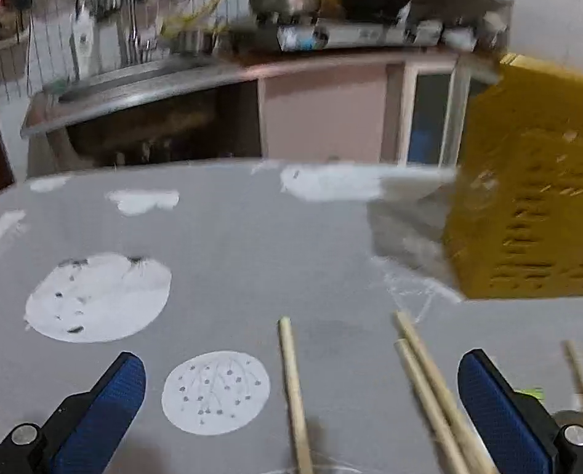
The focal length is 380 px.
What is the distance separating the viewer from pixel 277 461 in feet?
0.533

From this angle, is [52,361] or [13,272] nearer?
[52,361]

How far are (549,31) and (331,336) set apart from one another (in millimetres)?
1991

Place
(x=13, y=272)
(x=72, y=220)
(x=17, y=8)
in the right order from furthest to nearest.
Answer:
(x=17, y=8) → (x=72, y=220) → (x=13, y=272)

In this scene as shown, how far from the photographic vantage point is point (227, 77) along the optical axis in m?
0.892

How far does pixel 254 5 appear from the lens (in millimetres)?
1100

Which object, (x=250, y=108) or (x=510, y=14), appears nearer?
(x=250, y=108)

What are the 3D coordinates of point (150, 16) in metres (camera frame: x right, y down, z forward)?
(-0.506, -0.791, 1.134)

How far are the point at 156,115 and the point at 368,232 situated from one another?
0.802 m

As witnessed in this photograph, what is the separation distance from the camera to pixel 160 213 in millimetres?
339

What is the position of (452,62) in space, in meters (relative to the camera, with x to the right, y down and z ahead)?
(0.646, -0.714, 1.333)

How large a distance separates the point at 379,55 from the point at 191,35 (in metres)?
0.660

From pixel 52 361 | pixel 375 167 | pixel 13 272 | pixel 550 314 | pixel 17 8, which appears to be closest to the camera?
pixel 52 361

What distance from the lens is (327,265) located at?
280 mm

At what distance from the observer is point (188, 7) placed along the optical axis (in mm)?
1202

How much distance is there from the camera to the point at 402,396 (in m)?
0.191

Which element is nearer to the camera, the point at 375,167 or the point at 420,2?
the point at 375,167

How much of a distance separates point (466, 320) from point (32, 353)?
0.295 meters

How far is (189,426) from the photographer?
0.581ft

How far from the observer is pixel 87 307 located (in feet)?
0.797

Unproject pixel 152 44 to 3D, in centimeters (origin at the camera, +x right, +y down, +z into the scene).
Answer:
(-50.0, -69.8, 118.4)

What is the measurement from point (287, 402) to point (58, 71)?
4.584ft

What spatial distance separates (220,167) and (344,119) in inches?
37.04
